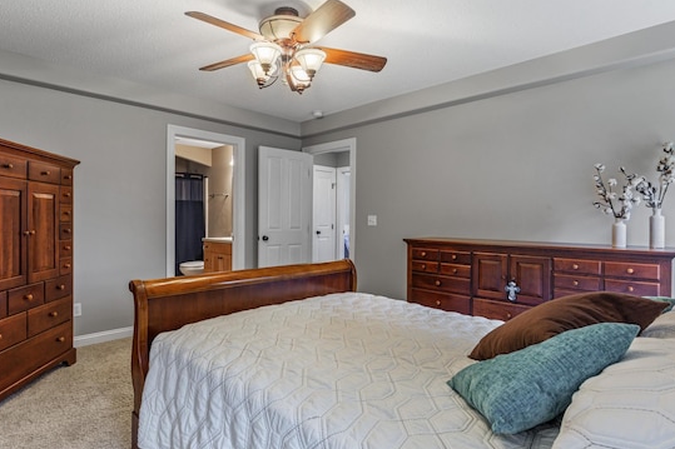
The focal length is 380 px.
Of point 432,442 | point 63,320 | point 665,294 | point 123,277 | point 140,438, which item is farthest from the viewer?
point 123,277

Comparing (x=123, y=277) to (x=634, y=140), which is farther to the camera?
(x=123, y=277)

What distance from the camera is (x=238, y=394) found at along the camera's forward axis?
4.03 feet

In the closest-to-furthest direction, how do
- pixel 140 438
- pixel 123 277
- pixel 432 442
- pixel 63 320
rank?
pixel 432 442 → pixel 140 438 → pixel 63 320 → pixel 123 277

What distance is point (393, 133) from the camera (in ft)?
13.9

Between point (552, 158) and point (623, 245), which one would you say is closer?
point (623, 245)

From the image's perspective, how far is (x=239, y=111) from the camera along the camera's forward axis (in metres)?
4.36

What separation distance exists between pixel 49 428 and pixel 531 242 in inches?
139

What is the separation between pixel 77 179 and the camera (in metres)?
3.24

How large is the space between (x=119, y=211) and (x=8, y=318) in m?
1.49

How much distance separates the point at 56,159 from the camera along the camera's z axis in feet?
8.67

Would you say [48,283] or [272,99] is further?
[272,99]

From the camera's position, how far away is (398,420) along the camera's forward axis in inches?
39.0

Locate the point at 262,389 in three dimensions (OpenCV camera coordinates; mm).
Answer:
(-237, 514, 1183)

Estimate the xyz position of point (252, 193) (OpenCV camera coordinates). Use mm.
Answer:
(-1074, -394, 4674)

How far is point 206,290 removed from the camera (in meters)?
1.98

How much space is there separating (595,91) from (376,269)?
101 inches

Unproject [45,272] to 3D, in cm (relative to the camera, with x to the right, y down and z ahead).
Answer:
(-207, 34, 256)

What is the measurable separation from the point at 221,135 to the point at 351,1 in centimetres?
256

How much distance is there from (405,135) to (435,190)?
0.71m

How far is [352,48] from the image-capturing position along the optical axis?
110 inches

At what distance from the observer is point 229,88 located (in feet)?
12.1

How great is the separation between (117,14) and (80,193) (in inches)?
67.7
